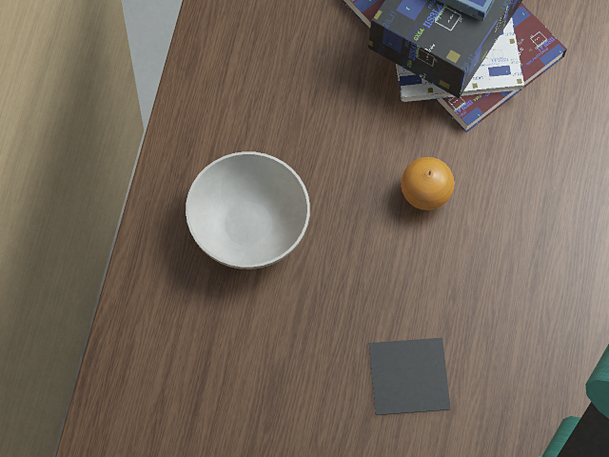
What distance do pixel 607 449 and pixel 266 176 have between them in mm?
645

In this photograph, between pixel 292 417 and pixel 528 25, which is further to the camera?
pixel 528 25

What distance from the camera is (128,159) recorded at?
9.446 feet

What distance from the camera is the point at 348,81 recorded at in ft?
6.60

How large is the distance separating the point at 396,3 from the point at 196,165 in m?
0.29

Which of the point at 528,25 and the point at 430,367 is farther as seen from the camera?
the point at 528,25

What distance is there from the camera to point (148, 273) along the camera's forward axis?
1922mm

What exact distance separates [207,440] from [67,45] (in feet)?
2.10

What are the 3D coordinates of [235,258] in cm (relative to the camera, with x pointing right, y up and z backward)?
(-7.8, -3.4, -191.8)

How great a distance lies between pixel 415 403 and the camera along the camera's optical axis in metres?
1.87

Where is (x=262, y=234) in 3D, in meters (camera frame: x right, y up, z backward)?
(-0.048, -0.007, -1.937)

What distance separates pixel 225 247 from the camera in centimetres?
192.9

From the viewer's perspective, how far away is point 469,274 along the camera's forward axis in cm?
192.8

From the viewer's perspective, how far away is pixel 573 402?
1877mm

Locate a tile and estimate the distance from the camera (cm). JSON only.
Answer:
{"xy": [409, 376], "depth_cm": 188.2}

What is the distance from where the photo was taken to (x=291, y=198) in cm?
193.6

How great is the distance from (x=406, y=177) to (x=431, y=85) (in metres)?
0.12
